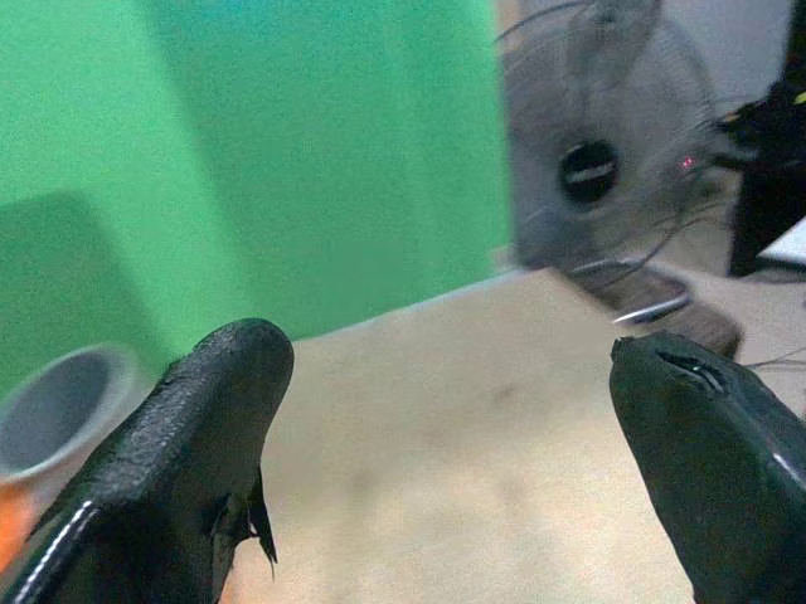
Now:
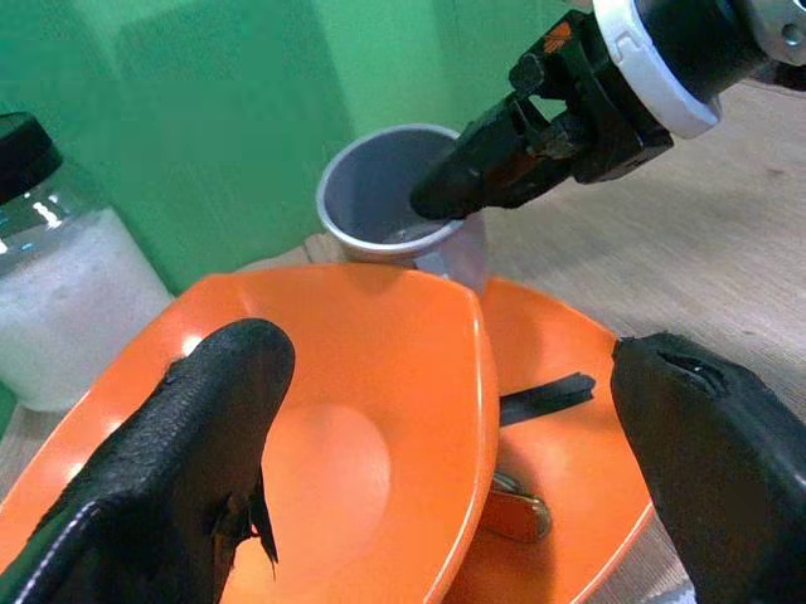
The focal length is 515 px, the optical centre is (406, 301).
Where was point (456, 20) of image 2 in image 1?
[231, 224]
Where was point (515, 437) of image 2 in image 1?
out of view
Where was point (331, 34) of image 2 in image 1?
[110, 237]
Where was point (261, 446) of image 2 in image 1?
on the gripper
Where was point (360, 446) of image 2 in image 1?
out of view
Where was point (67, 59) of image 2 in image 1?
out of view
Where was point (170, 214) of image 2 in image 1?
out of view
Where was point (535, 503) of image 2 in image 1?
out of view
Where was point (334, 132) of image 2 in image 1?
[123, 312]
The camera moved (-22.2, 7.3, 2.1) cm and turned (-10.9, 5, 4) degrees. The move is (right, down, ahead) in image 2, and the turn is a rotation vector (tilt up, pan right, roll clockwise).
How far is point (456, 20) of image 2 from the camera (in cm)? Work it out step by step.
Same point in image 1: (231, 224)
Lens distortion: small
Without the rotation = (231, 224) rotated by (10.9, -5, -4) degrees = (160, 130)
Disparity in x = 160 - 456 = -296 px
Pixels from centre = 160 - 406 = -246 px
Depth = (focal length × move right - pixels from centre × move ahead) / disparity = (515 × (-22.2) - (-246) × 2.1) / (-296) = (-11433 - (-516.6)) / (-296) = -10916.4 / (-296) = 36.9 cm
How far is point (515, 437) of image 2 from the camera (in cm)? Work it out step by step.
Same point in image 1: out of view, so can't triangulate
Depth ≈ 24.1 cm
